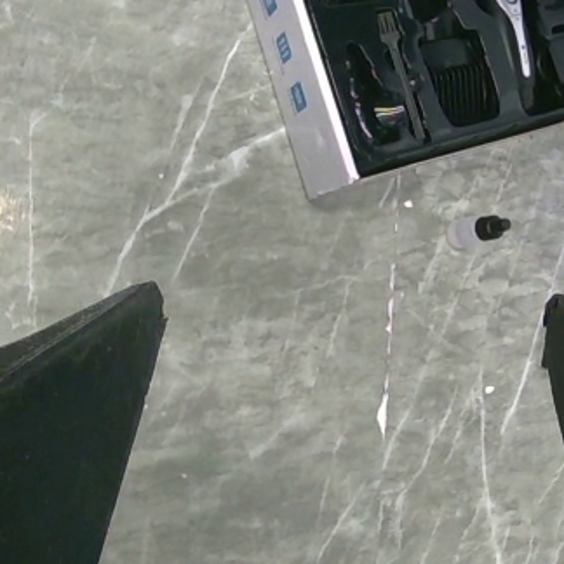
Prompt: Assuming the fingertips can cover 0.19 m in a straight line, is the tiny bottle near (469,232) close enough for them to reach?
Response: Nope

Prompt: Is the gripper located left or right of the box near (460,53) in the camera view?
Response: left

Prompt: To head to the box near (460,53), should the tiny bottle near (469,232) move down or up in the image?
Response: up

Prompt: If the gripper moves 0.2 m forward, will its fingertips undershoot the box near (460,53)?
Response: Yep

